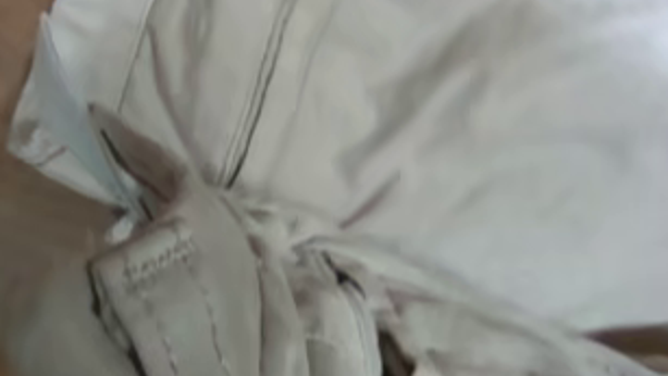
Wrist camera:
What distance is point (14, 85) from the camera at?
A. 28.0 cm
B. 47.2 cm
A.
Need to know the nearer one: point (262, 101) or point (612, 144).
A. point (262, 101)
B. point (612, 144)
A.
Between point (220, 70) and point (590, 337), what's closest to the camera?
A. point (220, 70)
B. point (590, 337)
A.
Q: distance between point (590, 337) and point (14, 85)?
A. 6.2 cm
B. 13.4 cm
C. 29.1 cm
C.
What distance is point (260, 205) from the camera at?
A. 51.1 cm
B. 87.0 cm
C. 17.7 cm
D. 30.1 cm
D.
Taking depth into account, what's the distance between point (262, 101) and point (442, 48)?
A. 8.3 cm
B. 1.9 cm
C. 4.0 cm
D. 17.4 cm
A.
